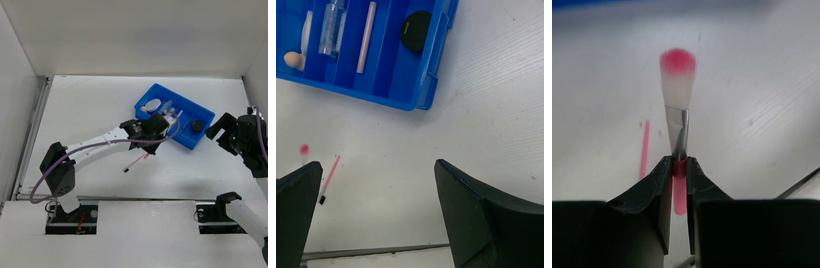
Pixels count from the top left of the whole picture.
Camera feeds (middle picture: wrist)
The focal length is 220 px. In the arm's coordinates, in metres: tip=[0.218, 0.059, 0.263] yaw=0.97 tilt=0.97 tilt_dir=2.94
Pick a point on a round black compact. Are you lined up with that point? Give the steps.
Round black compact: at (416, 23)
Going straight down, the gripper lands at: (455, 144)
Offset right in the image ≈ -0.050 m
Offset up in the image ≈ 0.193 m
Image right, in the arm's axes = (cos(yaw), sin(yaw)) = (cos(0.97), sin(0.97)) = (0.565, 0.825)
Image up, in the arm's axes = (-sin(yaw), cos(yaw)) = (-0.825, 0.565)
Move = offset right × image right + offset up × image up = -0.050 × (0.565, 0.825) + 0.193 × (-0.825, 0.565) = (-0.187, 0.068) m
New position = tip + move = (0.218, 0.059) + (-0.187, 0.068) = (0.031, 0.127) m
Distance to move = √((-0.187)² + 0.068²) = 0.199 m
Lined up (within 0.02 m)? 0.199 ≥ 0.02, so no
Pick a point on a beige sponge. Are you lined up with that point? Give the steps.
Beige sponge: at (292, 58)
Going straight down, the gripper lands at: (455, 144)
Offset right in the image ≈ -0.320 m
Offset up in the image ≈ 0.180 m
Image right, in the arm's axes = (cos(yaw), sin(yaw)) = (cos(0.97), sin(0.97)) = (0.565, 0.825)
Image up, in the arm's axes = (-sin(yaw), cos(yaw)) = (-0.825, 0.565)
Move = offset right × image right + offset up × image up = -0.320 × (0.565, 0.825) + 0.180 × (-0.825, 0.565) = (-0.329, -0.162) m
New position = tip + move = (0.218, 0.059) + (-0.329, -0.162) = (-0.111, -0.103) m
Distance to move = √((-0.329)² + (-0.162)²) = 0.367 m
Lined up (within 0.02 m)? 0.367 ≥ 0.02, so no
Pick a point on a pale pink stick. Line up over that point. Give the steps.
Pale pink stick: at (366, 36)
Going straight down, the gripper lands at: (455, 144)
Offset right in the image ≈ -0.157 m
Offset up in the image ≈ 0.202 m
Image right, in the arm's axes = (cos(yaw), sin(yaw)) = (cos(0.97), sin(0.97)) = (0.565, 0.825)
Image up, in the arm's axes = (-sin(yaw), cos(yaw)) = (-0.825, 0.565)
Move = offset right × image right + offset up × image up = -0.157 × (0.565, 0.825) + 0.202 × (-0.825, 0.565) = (-0.255, -0.015) m
New position = tip + move = (0.218, 0.059) + (-0.255, -0.015) = (-0.037, 0.044) m
Distance to move = √((-0.255)² + (-0.015)²) = 0.255 m
Already lined up (within 0.02 m)? 0.255 ≥ 0.02, so no
